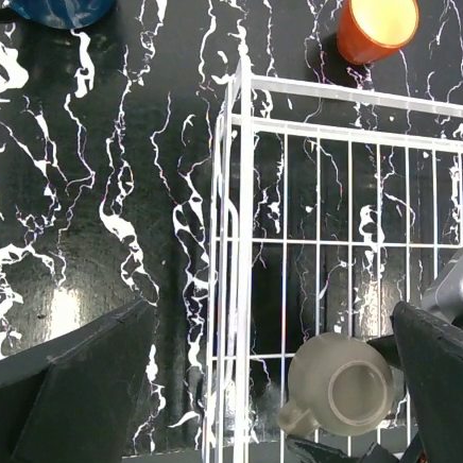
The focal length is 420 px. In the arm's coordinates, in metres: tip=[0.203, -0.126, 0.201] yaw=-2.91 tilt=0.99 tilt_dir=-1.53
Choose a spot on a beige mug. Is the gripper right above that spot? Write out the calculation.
Beige mug: pixel (339, 376)
Going straight down, the gripper lands at: (208, 304)
Offset right in the image ≈ 0.071 m
Offset up in the image ≈ -0.042 m
Image right, in the arm's axes = (cos(yaw), sin(yaw)) = (cos(-2.91), sin(-2.91)) = (-0.973, -0.230)
Image up, in the arm's axes = (-sin(yaw), cos(yaw)) = (0.230, -0.973)
Move = offset right · image right + offset up · image up = 0.071 · (-0.973, -0.230) + (-0.042) · (0.230, -0.973) = (-0.079, 0.025) m
Target = tip + move = (0.203, -0.126) + (-0.079, 0.025) = (0.124, -0.101) m
Distance to move = √((-0.079)² + 0.025²) = 0.083 m
Lined up (within 0.02 m)? 0.083 ≥ 0.02, so no
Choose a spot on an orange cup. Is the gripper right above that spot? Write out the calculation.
Orange cup: pixel (375, 27)
Going straight down, the gripper lands at: (208, 304)
Offset right in the image ≈ 0.120 m
Offset up in the image ≈ 0.227 m
Image right, in the arm's axes = (cos(yaw), sin(yaw)) = (cos(-2.91), sin(-2.91)) = (-0.973, -0.230)
Image up, in the arm's axes = (-sin(yaw), cos(yaw)) = (0.230, -0.973)
Move = offset right · image right + offset up · image up = 0.120 · (-0.973, -0.230) + 0.227 · (0.230, -0.973) = (-0.065, -0.248) m
Target = tip + move = (0.203, -0.126) + (-0.065, -0.248) = (0.138, -0.374) m
Distance to move = √((-0.065)² + (-0.248)²) = 0.256 m
Lined up (within 0.02 m)? 0.256 ≥ 0.02, so no
